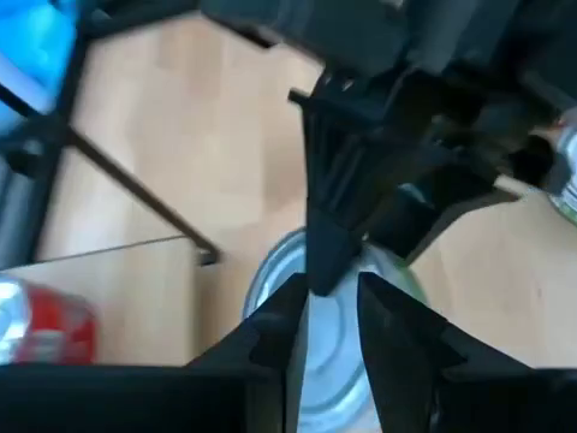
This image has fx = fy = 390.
- So how far away from us is the spot at x=33, y=261 in this picture? Round it.
- 40 cm
- How much more depth does the spot at x=471, y=266 have than the spot at x=262, y=315? Round it.
- 20 cm
- Find the depth of the spot at x=208, y=215. Round it.
- 36 cm
- Estimate depth: the spot at x=320, y=140. Round it.
- 14 cm
- Is the spot at x=298, y=78 nearer than 24 cm to the camera or not? Answer yes or no.
- No
- Distance of the spot at x=33, y=261 relative to the spot at x=320, y=140? Round it.
- 38 cm
